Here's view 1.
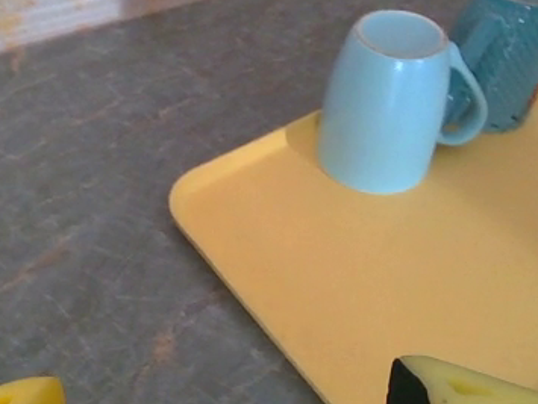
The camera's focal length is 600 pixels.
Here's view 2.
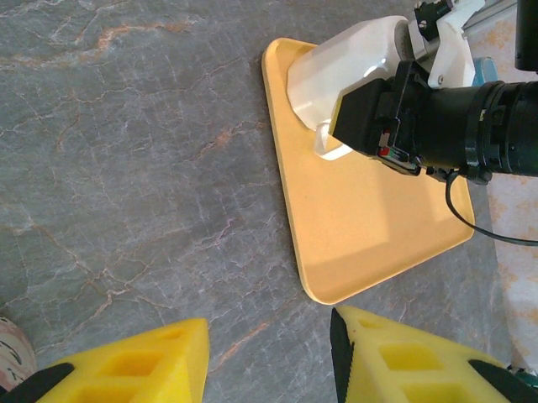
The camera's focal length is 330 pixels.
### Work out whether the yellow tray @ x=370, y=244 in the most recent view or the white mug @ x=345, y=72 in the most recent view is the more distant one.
That's the yellow tray.

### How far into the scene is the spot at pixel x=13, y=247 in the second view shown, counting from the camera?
7.6 inches.

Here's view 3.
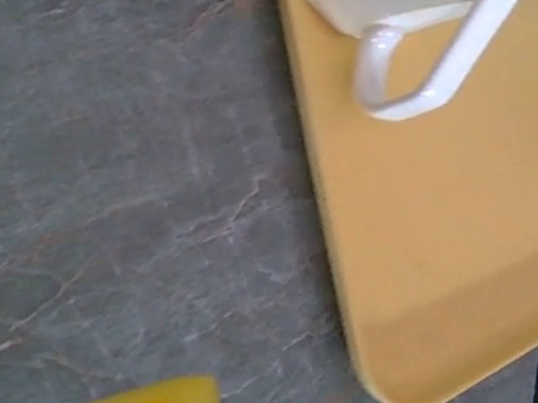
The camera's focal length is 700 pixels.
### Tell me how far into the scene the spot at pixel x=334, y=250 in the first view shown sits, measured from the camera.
15.2 inches.

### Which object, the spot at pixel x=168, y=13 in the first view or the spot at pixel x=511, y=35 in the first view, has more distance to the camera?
The spot at pixel x=168, y=13 in the first view is more distant.

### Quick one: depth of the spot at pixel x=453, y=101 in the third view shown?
Around 12.5 inches.

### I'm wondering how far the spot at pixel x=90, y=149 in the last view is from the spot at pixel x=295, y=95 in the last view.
Roughly 3.2 inches in a straight line.

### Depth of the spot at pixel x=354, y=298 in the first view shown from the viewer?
That's 14.2 inches.

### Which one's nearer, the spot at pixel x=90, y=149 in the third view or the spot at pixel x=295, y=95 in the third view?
That's the spot at pixel x=90, y=149 in the third view.

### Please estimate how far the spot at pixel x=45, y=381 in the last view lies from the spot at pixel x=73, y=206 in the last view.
Best guess: 2.1 inches.

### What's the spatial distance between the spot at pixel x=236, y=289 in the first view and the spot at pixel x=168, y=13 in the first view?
Approximately 13.6 inches.

